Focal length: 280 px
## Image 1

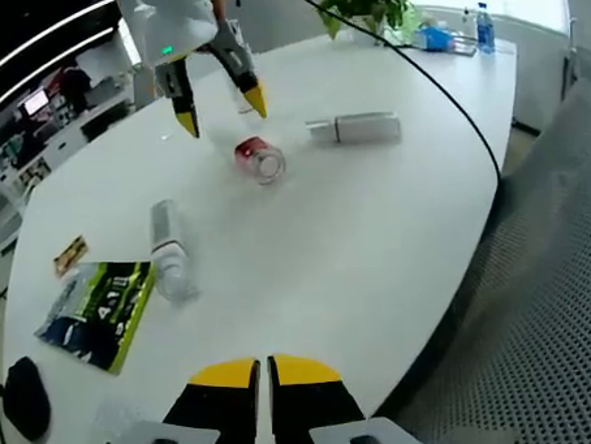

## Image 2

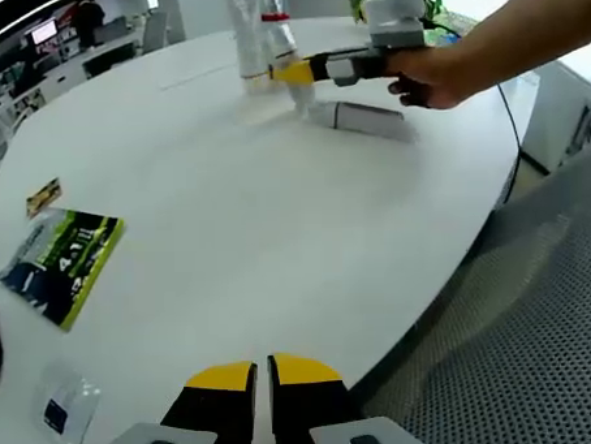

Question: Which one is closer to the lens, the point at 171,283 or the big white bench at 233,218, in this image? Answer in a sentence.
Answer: The point at 171,283 is nearer.

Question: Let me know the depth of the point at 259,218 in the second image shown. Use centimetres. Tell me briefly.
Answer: Roughly 22.5 cm.

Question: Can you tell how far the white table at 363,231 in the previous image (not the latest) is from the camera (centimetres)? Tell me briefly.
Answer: Maybe 22.8 cm.

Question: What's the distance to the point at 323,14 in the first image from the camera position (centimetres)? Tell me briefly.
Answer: 91.0 cm or so.

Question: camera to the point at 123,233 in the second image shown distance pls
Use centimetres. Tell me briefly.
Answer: About 21.5 cm.

